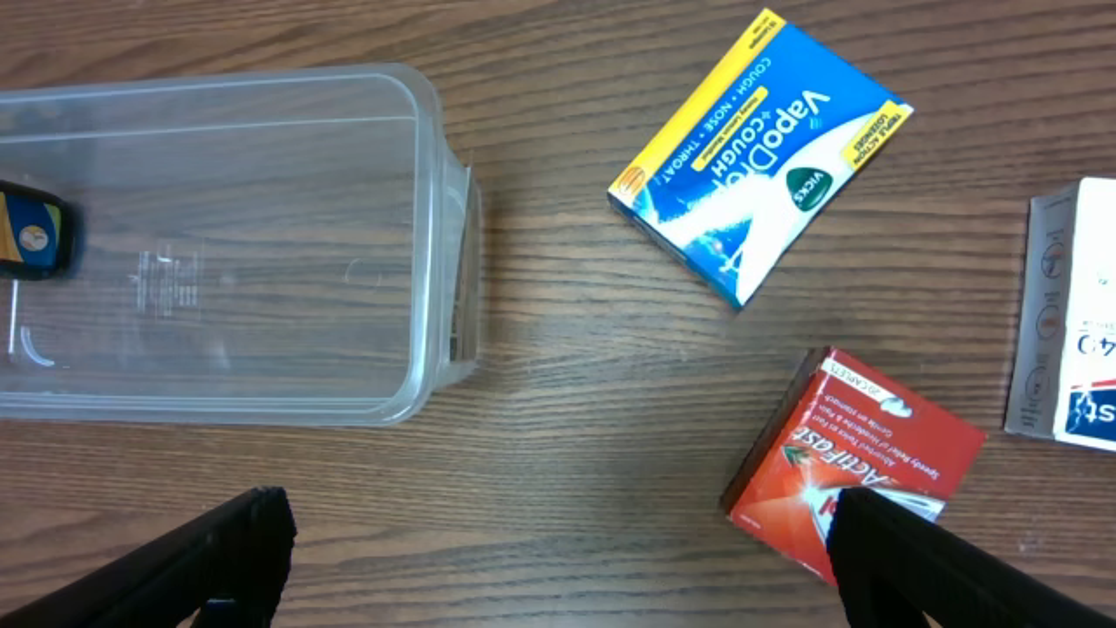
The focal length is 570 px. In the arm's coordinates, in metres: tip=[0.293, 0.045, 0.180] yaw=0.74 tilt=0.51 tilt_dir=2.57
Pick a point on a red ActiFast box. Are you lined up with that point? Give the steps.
Red ActiFast box: pixel (855, 433)
Going straight down, the gripper lands at: (608, 406)
Offset right in the picture ≈ 0.103 m
Offset up in the picture ≈ -0.006 m
Picture right, in the arm's axes = (cos(yaw), sin(yaw)) = (cos(0.74), sin(0.74)) = (0.738, 0.674)
Picture up, in the arm's axes = (-sin(yaw), cos(yaw)) = (-0.674, 0.738)
Move = offset right × picture right + offset up × picture up = 0.103 × (0.738, 0.674) + (-0.006) × (-0.674, 0.738) = (0.080, 0.065) m
New position = tip + move = (0.293, 0.045) + (0.080, 0.065) = (0.373, 0.110) m
Distance to move = √(0.080² + 0.065²) = 0.103 m
Lined up (within 0.02 m)? 0.103 ≥ 0.02, so no
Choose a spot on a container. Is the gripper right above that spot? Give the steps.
Container: pixel (262, 302)
Going straight down, the gripper lands at: (608, 406)
Offset right in the picture ≈ -0.195 m
Offset up in the picture ≈ 0.053 m
Picture right, in the arm's axes = (cos(yaw), sin(yaw)) = (cos(0.74), sin(0.74)) = (0.738, 0.674)
Picture up, in the arm's axes = (-sin(yaw), cos(yaw)) = (-0.674, 0.738)
Move = offset right × picture right + offset up × picture up = -0.195 × (0.738, 0.674) + 0.053 × (-0.674, 0.738) = (-0.180, -0.092) m
New position = tip + move = (0.293, 0.045) + (-0.180, -0.092) = (0.113, -0.047) m
Distance to move = √((-0.180)² + (-0.092)²) = 0.202 m
Lined up (within 0.02 m)? 0.202 ≥ 0.02, so no
